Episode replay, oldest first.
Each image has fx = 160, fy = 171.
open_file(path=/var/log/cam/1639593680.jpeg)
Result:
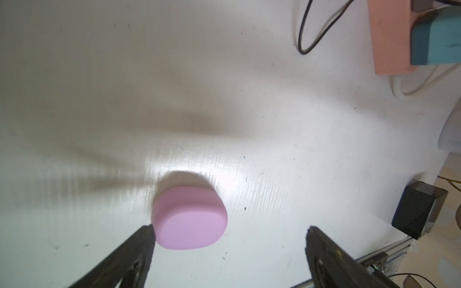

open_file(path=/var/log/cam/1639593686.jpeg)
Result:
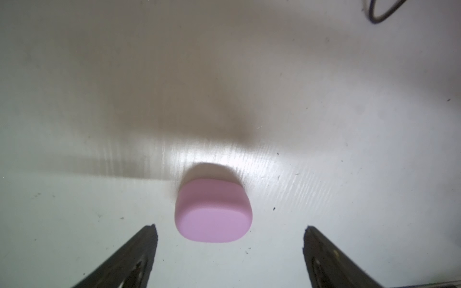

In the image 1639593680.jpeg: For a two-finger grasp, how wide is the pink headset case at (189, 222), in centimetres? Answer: Something like 6 centimeters.
